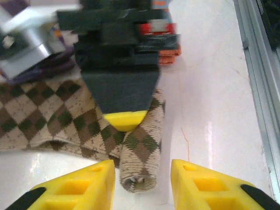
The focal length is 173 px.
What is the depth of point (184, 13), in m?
0.28
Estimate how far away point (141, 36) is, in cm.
9.4
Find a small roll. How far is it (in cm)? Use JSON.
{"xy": [140, 168], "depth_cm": 12.9}
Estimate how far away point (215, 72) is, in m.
0.22
